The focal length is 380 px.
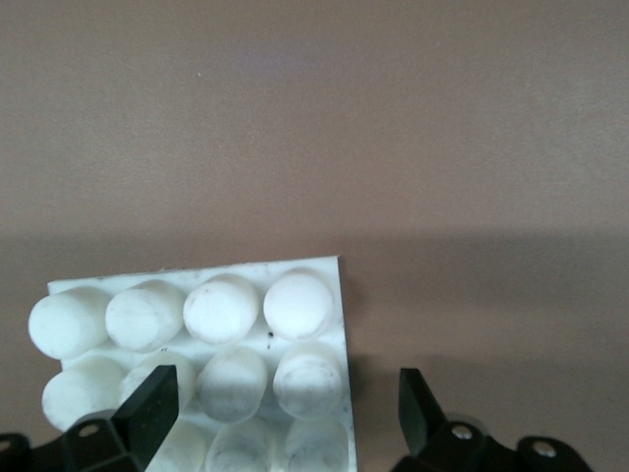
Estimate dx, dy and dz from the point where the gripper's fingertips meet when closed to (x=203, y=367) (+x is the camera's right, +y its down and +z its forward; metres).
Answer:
(-0.040, -0.002, 0.005)

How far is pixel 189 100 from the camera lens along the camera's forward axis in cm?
16.0

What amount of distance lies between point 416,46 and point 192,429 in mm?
190

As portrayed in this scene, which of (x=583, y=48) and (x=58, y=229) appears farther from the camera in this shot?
(x=58, y=229)

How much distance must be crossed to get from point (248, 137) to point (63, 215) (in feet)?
0.299

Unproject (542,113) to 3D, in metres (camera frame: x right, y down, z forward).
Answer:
(0.091, -0.050, 0.153)

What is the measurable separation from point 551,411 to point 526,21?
164 millimetres

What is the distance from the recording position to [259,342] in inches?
6.53

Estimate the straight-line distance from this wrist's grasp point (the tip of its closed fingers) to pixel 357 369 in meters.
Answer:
0.029

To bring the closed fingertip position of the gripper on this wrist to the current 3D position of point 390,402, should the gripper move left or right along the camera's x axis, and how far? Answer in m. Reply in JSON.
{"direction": "right", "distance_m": 0.044}

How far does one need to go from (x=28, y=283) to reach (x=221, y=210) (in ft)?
0.322

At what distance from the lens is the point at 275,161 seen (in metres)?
0.161

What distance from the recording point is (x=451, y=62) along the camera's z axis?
15.3 centimetres

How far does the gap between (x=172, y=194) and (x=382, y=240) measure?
0.093 metres

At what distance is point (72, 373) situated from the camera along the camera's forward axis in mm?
155

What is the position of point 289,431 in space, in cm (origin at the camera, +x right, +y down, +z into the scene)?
(-1.2, 8.4, 16.4)

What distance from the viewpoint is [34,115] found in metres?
0.165

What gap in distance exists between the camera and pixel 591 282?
0.519ft

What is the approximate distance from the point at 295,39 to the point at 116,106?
0.082 m

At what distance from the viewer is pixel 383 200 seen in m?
0.160

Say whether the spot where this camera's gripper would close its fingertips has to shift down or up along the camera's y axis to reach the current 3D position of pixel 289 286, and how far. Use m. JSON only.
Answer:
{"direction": "up", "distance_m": 0.041}

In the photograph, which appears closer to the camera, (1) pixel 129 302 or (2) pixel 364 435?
(1) pixel 129 302

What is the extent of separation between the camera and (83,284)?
0.166 metres

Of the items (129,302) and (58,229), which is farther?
(58,229)

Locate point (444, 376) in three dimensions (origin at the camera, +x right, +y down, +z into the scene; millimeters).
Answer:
(56, 61, 166)
